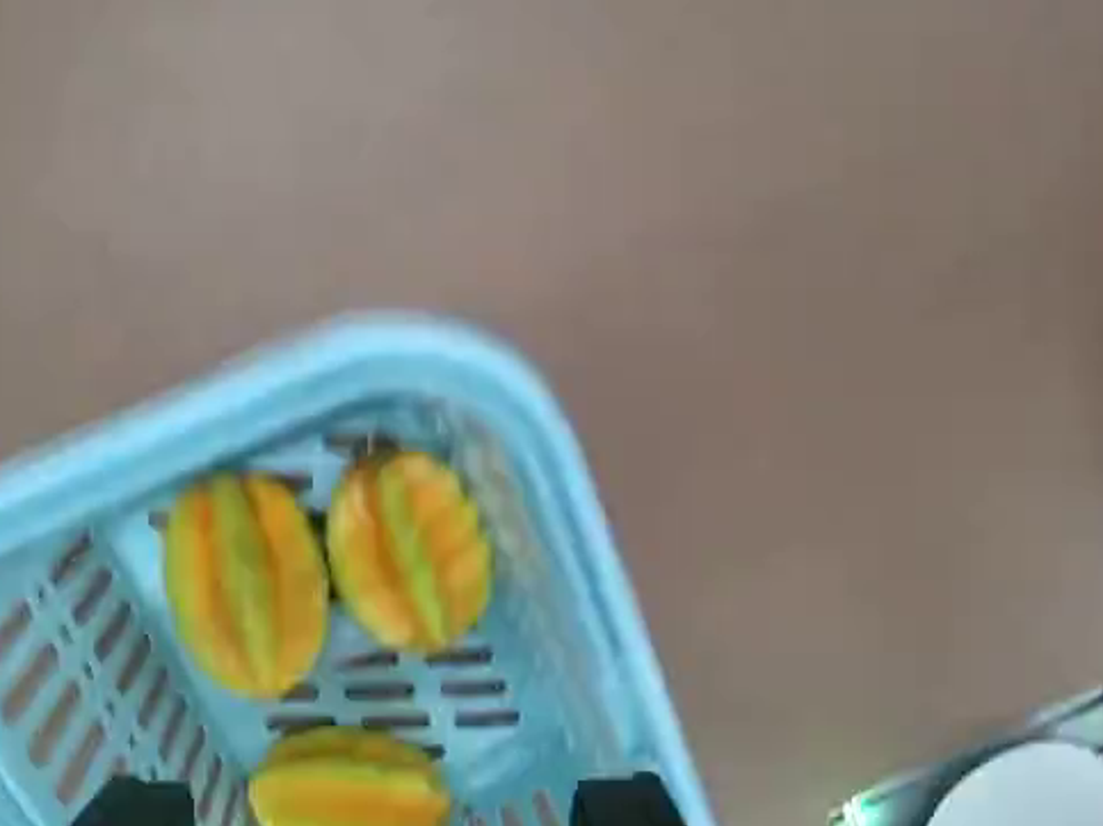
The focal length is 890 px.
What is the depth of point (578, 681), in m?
0.343
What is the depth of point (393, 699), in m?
0.484
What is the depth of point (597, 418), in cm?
45.4
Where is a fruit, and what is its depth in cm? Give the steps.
Position in the image: (245, 562)
Endpoints: (167, 586), (327, 586)
Size in the image = 327 − 167 = 160 px
Physical size ≈ 7.1 cm
Distance = focal length × physical size ÷ size in the image = 890 × 7.1 ÷ 160 = 39.5 cm
